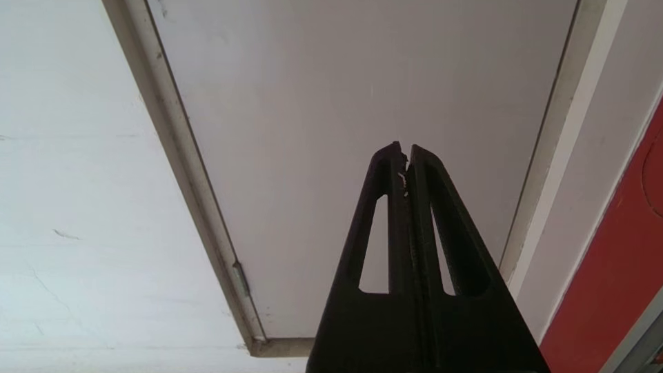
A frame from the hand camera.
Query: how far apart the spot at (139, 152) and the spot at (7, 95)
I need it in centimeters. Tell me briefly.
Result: roughly 16.4 cm
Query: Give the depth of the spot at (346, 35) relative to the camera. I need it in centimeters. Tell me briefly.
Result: The spot at (346, 35) sits about 54.1 cm away.
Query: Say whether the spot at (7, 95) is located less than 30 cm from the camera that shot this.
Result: no
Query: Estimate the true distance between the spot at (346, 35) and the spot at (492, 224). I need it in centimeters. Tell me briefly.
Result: Somewhere around 42.5 cm.
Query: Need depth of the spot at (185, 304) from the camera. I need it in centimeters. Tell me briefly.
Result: 92.5 cm, roughly.
